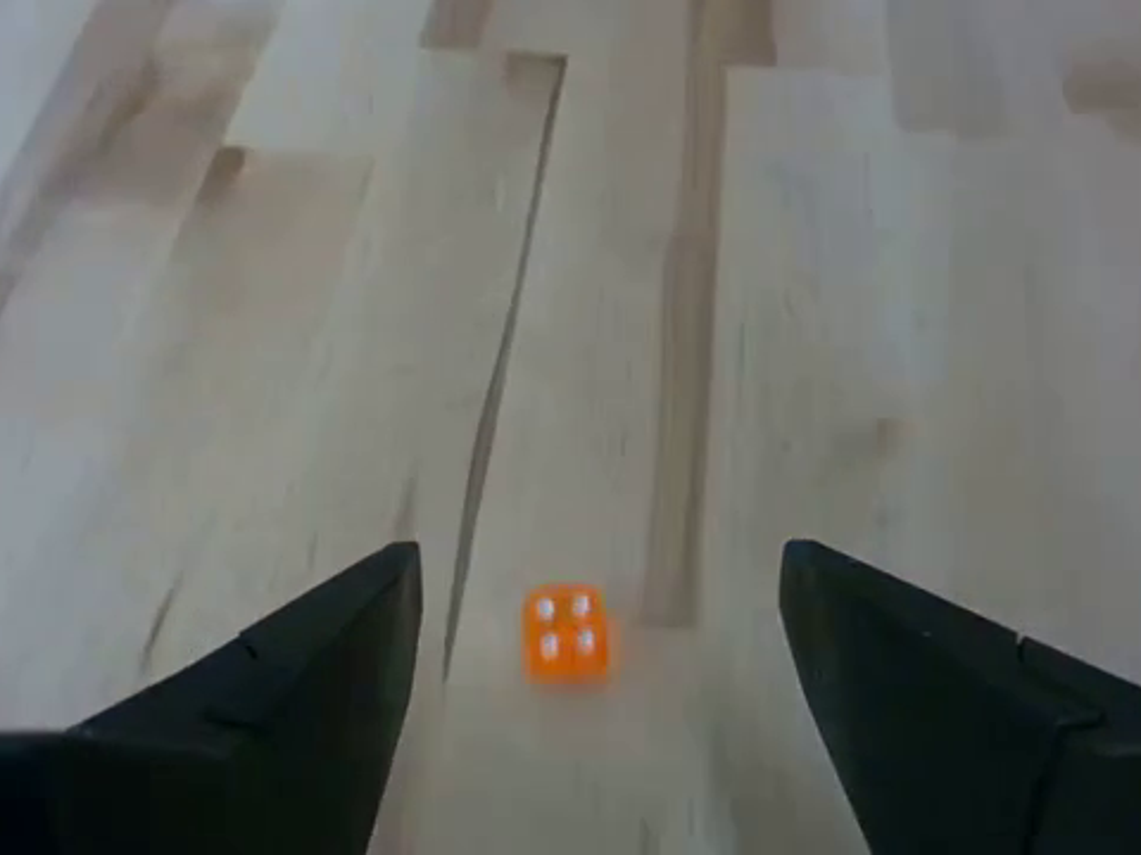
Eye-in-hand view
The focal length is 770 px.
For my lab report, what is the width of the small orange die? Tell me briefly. About 1.5 cm.
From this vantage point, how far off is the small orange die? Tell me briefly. 13.6 cm or so.
